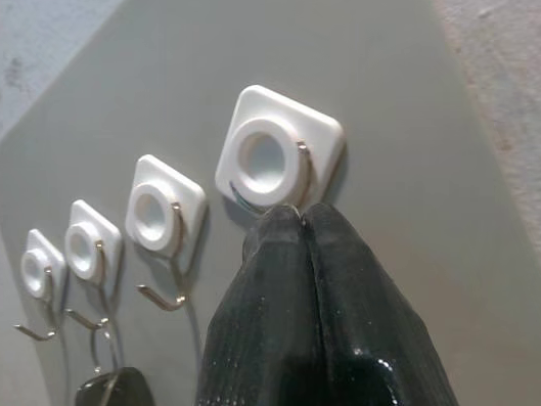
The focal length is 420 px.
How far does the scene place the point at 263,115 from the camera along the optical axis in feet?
0.421

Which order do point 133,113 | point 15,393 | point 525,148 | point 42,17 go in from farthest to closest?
point 15,393 → point 42,17 → point 133,113 → point 525,148

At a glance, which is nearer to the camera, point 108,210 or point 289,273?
point 289,273

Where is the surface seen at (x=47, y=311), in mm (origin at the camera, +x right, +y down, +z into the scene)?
(-135, 66, 249)

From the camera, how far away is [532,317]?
0.325 feet

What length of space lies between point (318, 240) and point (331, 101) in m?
0.053

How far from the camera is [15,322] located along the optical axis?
0.284m

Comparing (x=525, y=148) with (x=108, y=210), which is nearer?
(x=525, y=148)

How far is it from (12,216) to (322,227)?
0.249 metres

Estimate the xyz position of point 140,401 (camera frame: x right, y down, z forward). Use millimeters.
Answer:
(-60, 91, 190)

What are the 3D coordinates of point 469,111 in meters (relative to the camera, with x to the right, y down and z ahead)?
(0.048, -0.022, 0.100)

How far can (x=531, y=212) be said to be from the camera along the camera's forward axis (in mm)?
96

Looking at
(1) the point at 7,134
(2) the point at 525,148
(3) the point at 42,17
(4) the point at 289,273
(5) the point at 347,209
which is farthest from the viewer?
(1) the point at 7,134

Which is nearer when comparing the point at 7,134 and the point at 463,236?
the point at 463,236

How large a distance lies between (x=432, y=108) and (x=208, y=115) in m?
0.076

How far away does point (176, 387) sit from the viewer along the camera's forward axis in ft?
0.608

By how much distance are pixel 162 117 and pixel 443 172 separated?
107 millimetres

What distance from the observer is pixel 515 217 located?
3.86 inches

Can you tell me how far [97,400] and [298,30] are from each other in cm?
17.4

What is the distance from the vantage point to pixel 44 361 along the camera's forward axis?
0.265 meters

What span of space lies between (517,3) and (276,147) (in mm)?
69

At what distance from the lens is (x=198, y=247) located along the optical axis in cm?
16.2

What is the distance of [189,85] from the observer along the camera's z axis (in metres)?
0.150
